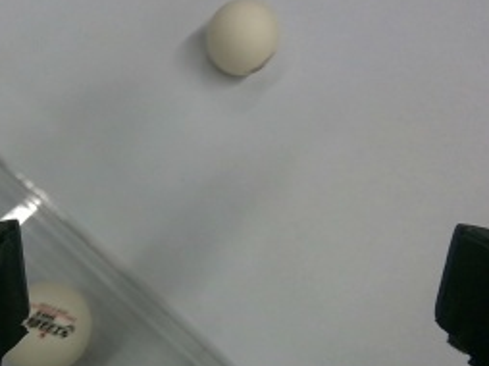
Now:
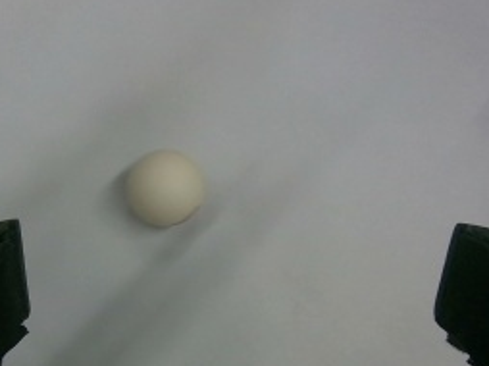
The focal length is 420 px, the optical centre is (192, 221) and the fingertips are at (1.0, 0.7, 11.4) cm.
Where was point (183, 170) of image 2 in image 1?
[263, 14]
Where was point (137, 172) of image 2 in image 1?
[218, 19]
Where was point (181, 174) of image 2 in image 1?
[261, 17]
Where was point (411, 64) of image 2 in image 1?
out of view
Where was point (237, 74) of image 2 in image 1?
out of view
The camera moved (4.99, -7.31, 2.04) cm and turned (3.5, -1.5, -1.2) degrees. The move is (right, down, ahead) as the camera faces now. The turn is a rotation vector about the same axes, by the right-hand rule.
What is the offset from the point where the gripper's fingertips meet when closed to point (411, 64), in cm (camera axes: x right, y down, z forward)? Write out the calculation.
Same point in image 1: out of view, so can't triangulate
Estimated depth ≈ 28.1 cm
Right of the camera ≈ 14.8 cm
Down from the camera ≈ -10.7 cm
Offset = (right, down, depth) - fingertips = (14.8, -10.7, 28.1) - (1.0, 0.7, 11.4) = (13.8, -11.4, 16.7) cm
Between the fingers? no
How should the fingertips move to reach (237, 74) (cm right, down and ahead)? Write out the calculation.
Same point in image 1: out of view, so can't triangulate
Estimated depth ≈ 26.5 cm
Right of the camera = (x - centre x) * depth / focal length = (237 - 192) * 26.5 / 420 = 2.8 cm
Down from the camera = (y - centre y) * depth / focal length = (74 - 221) * 26.5 / 420 = -9.3 cm
Offset = (right, down, depth) - fingertips = (2.8, -9.3, 26.5) - (1.0, 0.7, 11.4) = (1.8, -10.0, 15.1) cm
Between the fingers? no
